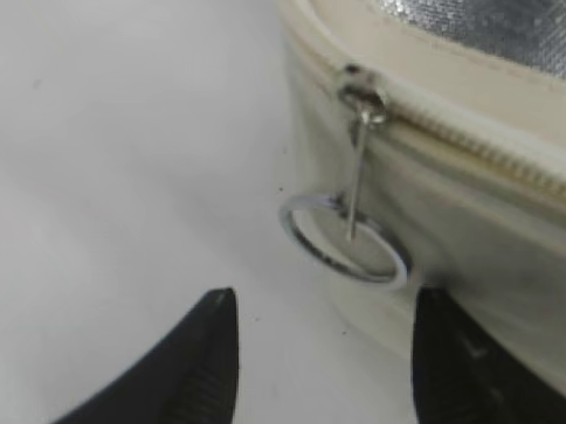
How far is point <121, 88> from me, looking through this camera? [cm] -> It's 24.8 centimetres away.
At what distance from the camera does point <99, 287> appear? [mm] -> Depth: 206 millimetres.
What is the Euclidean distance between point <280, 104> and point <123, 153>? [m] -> Somewhere around 0.066 metres.
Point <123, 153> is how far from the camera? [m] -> That's 0.233 metres.
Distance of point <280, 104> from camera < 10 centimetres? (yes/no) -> no
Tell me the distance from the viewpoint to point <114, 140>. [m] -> 0.236 metres from the camera.
